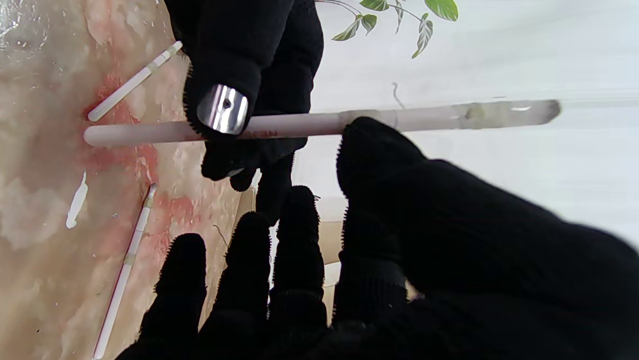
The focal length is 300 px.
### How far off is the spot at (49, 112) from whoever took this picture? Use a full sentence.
The spot at (49, 112) appears at a camera distance of 19.6cm.

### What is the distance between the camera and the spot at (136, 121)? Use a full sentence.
The spot at (136, 121) lies at roughly 28.4cm from the camera.

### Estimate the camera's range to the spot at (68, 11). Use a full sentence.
Along the camera's viewing axis, the spot at (68, 11) is 20.1cm out.

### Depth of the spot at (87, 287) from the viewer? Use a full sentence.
The distance between the lens and the spot at (87, 287) is 24.6cm.

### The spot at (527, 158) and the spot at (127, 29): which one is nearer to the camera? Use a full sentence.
Comparing the spot at (527, 158) and the spot at (127, 29), the smaller distance from the camera belongs to the spot at (127, 29).

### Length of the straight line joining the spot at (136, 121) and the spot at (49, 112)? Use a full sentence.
The actual distance between the spot at (136, 121) and the spot at (49, 112) is close to 8.9cm.

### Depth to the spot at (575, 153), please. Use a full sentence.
The distance from the camera to the spot at (575, 153) comes out to 67.1cm.

